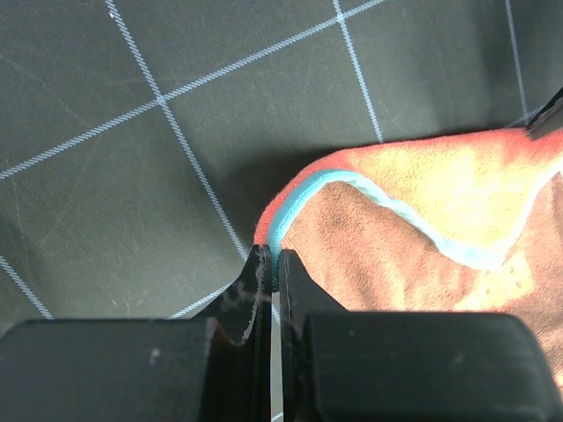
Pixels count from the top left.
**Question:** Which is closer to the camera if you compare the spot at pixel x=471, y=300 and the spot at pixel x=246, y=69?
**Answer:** spot at pixel x=246, y=69

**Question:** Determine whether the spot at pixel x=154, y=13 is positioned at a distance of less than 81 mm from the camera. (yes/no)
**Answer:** No

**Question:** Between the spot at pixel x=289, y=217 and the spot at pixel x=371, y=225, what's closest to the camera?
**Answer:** spot at pixel x=289, y=217

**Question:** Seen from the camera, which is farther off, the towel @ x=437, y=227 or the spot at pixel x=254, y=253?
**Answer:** towel @ x=437, y=227

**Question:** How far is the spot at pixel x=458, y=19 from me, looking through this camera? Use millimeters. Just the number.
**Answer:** 220

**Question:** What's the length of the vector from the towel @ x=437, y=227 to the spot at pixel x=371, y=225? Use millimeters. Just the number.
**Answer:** 50

